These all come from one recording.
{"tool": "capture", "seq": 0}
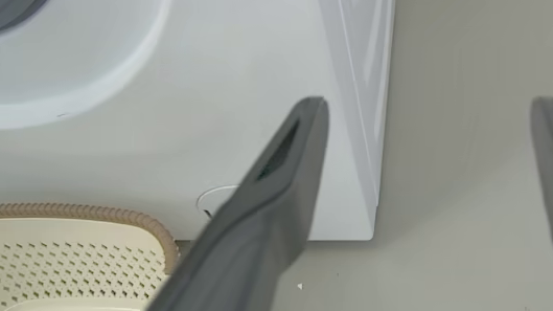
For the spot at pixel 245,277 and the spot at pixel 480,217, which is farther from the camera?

The spot at pixel 480,217

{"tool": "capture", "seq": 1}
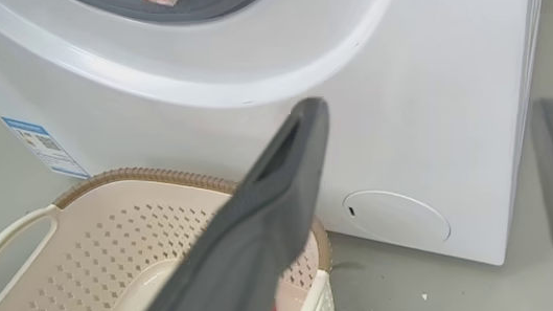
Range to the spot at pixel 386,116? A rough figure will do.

About 41 cm

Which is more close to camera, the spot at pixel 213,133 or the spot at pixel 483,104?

The spot at pixel 483,104

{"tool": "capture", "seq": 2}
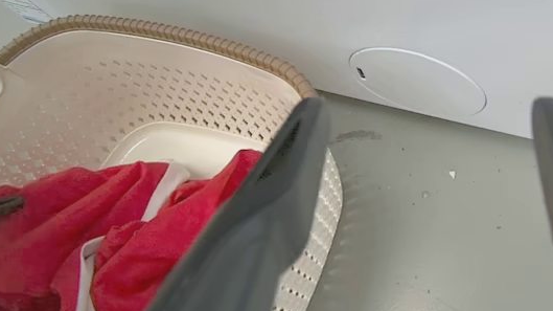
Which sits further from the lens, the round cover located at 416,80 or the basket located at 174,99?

The basket

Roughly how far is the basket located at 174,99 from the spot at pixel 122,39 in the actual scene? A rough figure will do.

About 9 cm

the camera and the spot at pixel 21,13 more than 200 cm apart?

No

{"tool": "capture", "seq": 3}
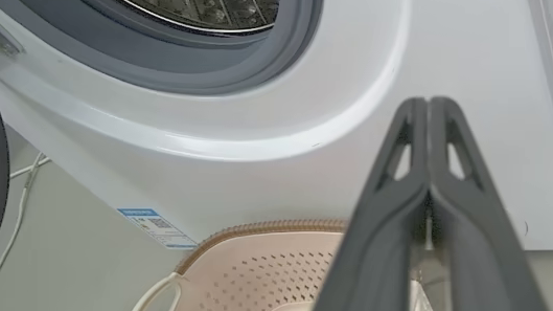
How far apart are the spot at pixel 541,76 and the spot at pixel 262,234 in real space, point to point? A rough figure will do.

About 38 cm

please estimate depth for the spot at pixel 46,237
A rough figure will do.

About 116 cm

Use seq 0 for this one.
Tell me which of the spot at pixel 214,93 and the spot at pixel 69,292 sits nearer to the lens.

The spot at pixel 214,93

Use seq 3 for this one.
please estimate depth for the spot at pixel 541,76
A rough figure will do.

About 35 cm

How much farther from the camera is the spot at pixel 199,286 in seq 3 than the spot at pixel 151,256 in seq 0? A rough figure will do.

12 cm

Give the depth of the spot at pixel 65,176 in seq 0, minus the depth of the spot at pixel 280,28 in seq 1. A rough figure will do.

16 cm

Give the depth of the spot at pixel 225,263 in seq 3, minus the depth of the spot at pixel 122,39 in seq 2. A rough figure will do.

20 cm

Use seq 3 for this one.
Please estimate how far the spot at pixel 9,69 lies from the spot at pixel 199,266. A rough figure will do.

About 30 cm

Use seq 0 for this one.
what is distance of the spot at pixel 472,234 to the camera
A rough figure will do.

About 58 cm

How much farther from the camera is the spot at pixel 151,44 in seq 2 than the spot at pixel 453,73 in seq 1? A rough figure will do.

13 cm

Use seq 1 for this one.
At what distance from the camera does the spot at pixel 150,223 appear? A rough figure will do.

About 65 cm

